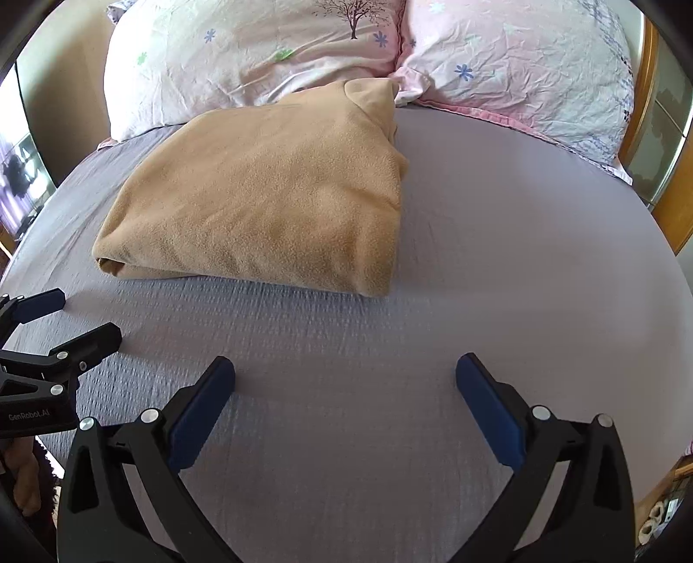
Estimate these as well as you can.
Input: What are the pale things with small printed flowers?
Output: Pillows
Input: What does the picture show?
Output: A gripper's open jaws are over a bed where a folded tan cloth lies in front of two patterned pillows, with another gripper at the left edge.
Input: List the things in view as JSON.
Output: ["folded tan fabric", "two patterned pillows", "bed with a greyish-lilac sheet", "black gripper jaws with dark blue pads", "part of a second gripper", "part of a hand"]
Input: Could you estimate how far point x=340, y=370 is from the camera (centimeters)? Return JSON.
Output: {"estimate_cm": 10.8}
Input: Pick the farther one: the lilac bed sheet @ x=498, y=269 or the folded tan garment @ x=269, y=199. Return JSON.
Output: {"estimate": "lilac bed sheet"}
